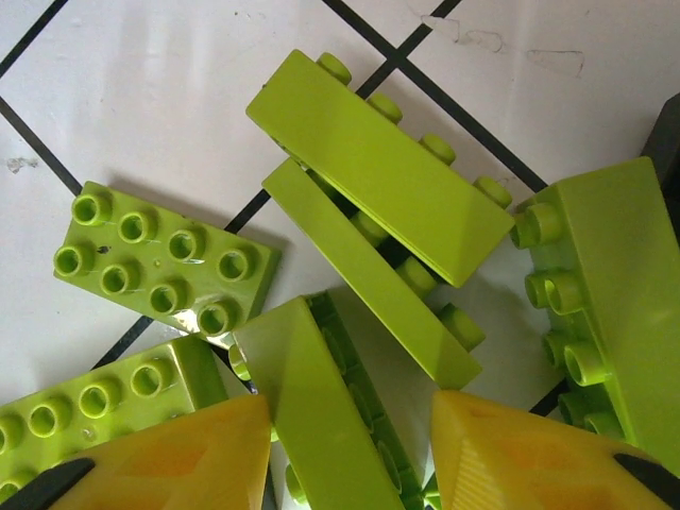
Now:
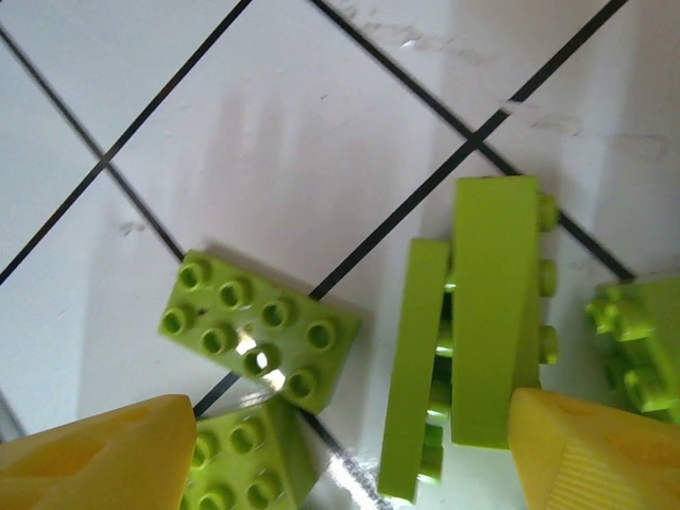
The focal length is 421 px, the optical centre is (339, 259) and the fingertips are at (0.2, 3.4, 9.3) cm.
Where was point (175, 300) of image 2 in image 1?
[72, 237]
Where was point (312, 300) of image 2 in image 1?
[228, 231]
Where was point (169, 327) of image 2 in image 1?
[63, 267]
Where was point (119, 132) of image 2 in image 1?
[0, 54]
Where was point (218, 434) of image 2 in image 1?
[120, 377]
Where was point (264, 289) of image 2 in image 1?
[170, 219]
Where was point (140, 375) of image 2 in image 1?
[38, 328]
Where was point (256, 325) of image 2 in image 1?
[164, 260]
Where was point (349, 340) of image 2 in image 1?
[265, 270]
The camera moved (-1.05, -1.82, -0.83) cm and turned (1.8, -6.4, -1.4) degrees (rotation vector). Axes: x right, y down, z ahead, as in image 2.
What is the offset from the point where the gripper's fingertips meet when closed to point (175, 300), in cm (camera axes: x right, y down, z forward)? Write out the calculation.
In image 1: (72, 237)
Lens distortion: small
Without the rotation = (72, 237) rotated by (-1.8, 6.4, 1.4) degrees = (135, 246)
Disparity in y = 246 − 300 = -54 px
Pixels from centre = 246 − 259 = -13 px
Depth = (focal length × move down − pixels from centre × move ahead) / disparity = (421 × (-1.82) − (-13) × (-0.83)) / (-54) = (-766.22 − 10.79) / (-54) = -777.01 / (-54) = 14.4 cm
Right of the camera = (x − centre x) × depth / focal length = (175 − 339) × 14.4 / 421 = -5.6 cm
Down from the camera = (y − centre y) × depth / focal length = (300 − 259) × 14.4 / 421 = 1.4 cm
Offset = (right, down, depth) − fingertips = (-5.6, 1.4, 14.4) − (0.2, 3.4, 9.3) = (-5.8, -2.0, 5.1) cm
Would the fingertips close on that exact spot? no
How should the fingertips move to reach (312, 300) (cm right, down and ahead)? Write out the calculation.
In image 1: (228, 231)
Lens distortion: small
Without the rotation = (228, 231) rotated by (-1.8, 6.4, 1.4) degrees = (278, 243)
Disparity in y = 243 − 300 = -57 px
Pixels from centre = 243 − 259 = -16 px
Depth = (focal length × move down − pixels from centre × move ahead) / disparity = (421 × (-1.82) − (-16) × (-0.83)) / (-57) = (-766.22 − 13.28) / (-57) = -779.5 / (-57) = 13.7 cm
Right of the camera = (x − centre x) × depth / focal length = (312 − 339) × 13.7 / 421 = -0.9 cm
Down from the camera = (y − centre y) × depth / focal length = (300 − 259) × 13.7 / 421 = 1.3 cm
Offset = (right, down, depth) − fingertips = (-0.9, 1.3, 13.7) − (0.2, 3.4, 9.3) = (-1.1, -2.1, 4.4) cm
Would the fingertips close on that exact spot? no
